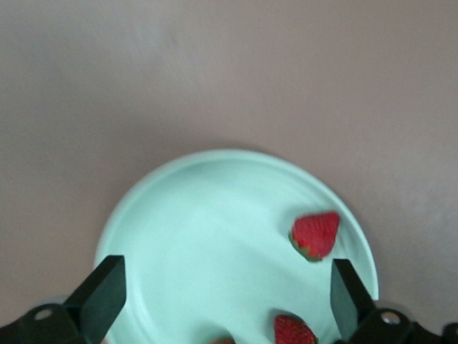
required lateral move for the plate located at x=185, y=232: Left
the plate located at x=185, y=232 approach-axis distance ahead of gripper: 101 mm
